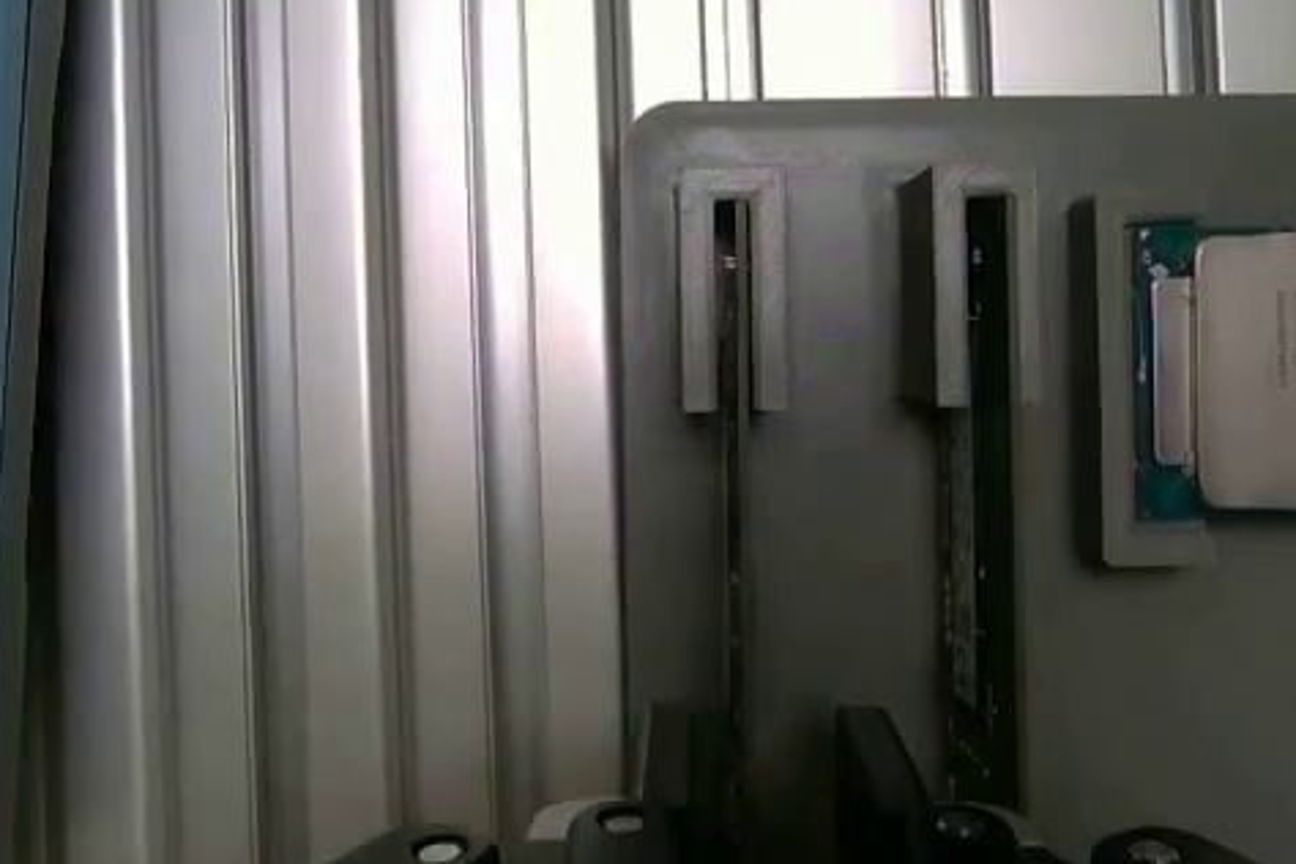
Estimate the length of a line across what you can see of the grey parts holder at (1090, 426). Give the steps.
Real span: about 12.2 cm
Edge pixels: (1090, 99), (1090, 840)
Span in the image = 840 - 99 = 741 px
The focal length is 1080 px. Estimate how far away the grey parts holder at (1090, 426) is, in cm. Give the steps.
Distance from the camera = focal length * real span / span in the image = 1080 * 12.2 / 741 = 17.8 cm
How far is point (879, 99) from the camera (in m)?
0.179
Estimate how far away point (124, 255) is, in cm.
18.5
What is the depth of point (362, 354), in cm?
18.6
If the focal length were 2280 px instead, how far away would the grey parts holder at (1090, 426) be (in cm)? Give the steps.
Distance from the camera = focal length * real span / span in the image = 2280 * 12.2 / 741 = 37.5 cm
